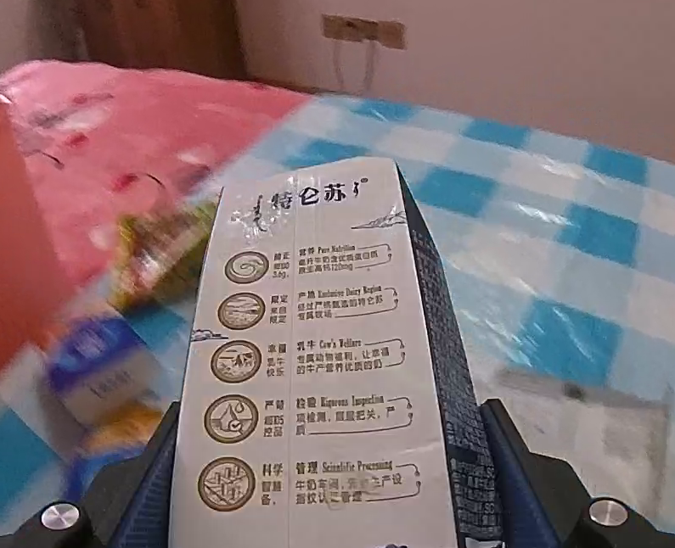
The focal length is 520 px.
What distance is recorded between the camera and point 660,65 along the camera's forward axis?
110.3 centimetres

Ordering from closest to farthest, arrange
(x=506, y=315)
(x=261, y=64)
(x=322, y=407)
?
(x=322, y=407)
(x=506, y=315)
(x=261, y=64)

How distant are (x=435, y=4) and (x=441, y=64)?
20.4cm

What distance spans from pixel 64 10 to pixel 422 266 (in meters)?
2.895

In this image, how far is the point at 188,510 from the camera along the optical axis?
9.1cm

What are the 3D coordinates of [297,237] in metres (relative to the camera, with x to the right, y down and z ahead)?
(-0.010, -0.010, 0.137)

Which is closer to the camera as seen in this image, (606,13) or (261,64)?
(606,13)

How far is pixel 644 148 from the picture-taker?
1.275 meters

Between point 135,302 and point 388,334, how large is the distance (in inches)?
9.09

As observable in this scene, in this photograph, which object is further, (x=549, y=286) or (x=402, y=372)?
(x=549, y=286)

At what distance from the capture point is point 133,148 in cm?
74.7

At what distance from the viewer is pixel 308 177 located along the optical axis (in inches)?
5.99

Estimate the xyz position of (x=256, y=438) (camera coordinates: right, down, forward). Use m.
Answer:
(-0.016, 0.033, 0.100)

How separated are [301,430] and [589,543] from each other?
0.058m

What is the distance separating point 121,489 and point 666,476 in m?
0.233

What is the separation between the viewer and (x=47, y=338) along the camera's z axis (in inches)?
10.25

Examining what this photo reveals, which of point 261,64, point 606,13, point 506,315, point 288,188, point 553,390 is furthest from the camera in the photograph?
point 261,64

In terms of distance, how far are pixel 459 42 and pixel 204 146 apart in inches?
42.50

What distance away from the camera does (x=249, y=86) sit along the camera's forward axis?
86.8 cm

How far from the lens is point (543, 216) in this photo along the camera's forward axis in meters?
0.351

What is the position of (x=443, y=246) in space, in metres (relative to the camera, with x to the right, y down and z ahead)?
(0.069, -0.018, 0.334)

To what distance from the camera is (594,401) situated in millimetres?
211

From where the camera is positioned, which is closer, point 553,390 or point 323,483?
point 323,483
